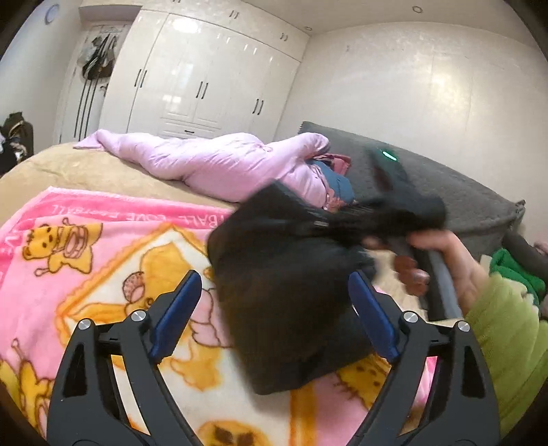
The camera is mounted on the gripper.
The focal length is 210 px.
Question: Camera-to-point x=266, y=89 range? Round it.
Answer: 248 centimetres

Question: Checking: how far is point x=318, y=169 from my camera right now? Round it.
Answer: 113 centimetres

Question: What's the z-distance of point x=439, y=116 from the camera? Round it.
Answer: 109 centimetres

